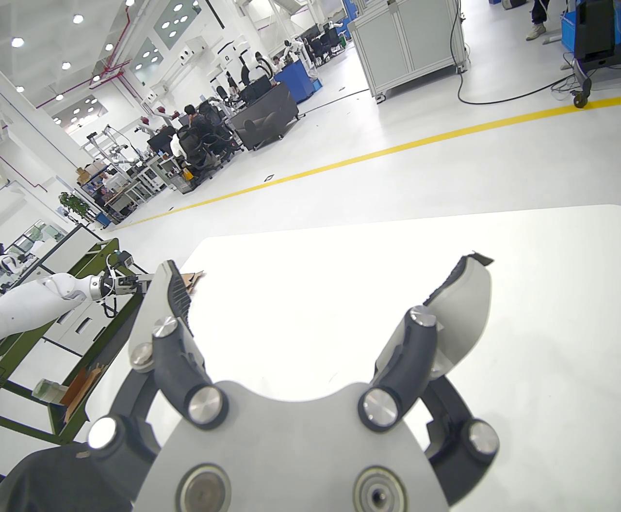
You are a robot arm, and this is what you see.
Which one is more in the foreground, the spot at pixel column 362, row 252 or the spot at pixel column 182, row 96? The spot at pixel column 362, row 252.
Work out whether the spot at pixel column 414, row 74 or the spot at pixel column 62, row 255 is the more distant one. The spot at pixel column 414, row 74.
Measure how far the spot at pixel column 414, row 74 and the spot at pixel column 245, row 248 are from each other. 9.1 feet.
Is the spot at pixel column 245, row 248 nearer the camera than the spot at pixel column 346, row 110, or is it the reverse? The spot at pixel column 245, row 248.
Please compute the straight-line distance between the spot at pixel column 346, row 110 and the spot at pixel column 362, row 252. 10.6 feet.
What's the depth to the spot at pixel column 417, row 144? 5.6 feet.
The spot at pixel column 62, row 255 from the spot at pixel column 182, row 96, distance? 22.2 feet.
